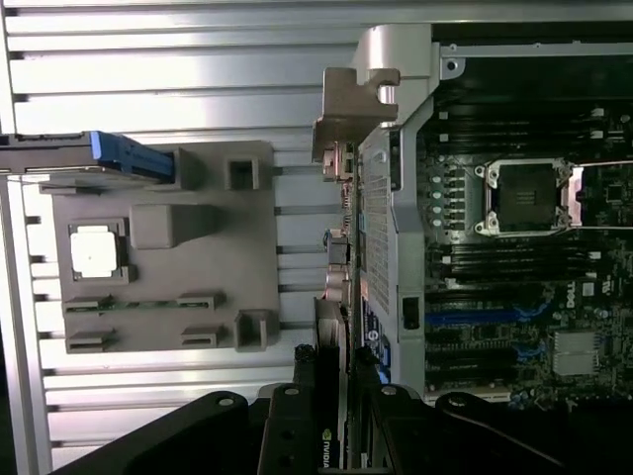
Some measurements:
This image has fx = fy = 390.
At what distance from the camera does the gpu at pixel (329, 346) appear? [cm] Leave out the unit.
Answer:
14.3
Distance of the gpu at pixel (329, 346) relative to the processor socket at pixel (527, 196)? [cm] Leave out the unit.
Answer:
32.2
Roughly how far is the spot at (105, 255) from the spot at (375, 285) in the actual scene? [cm] Leave out the unit.
Answer:
25.9
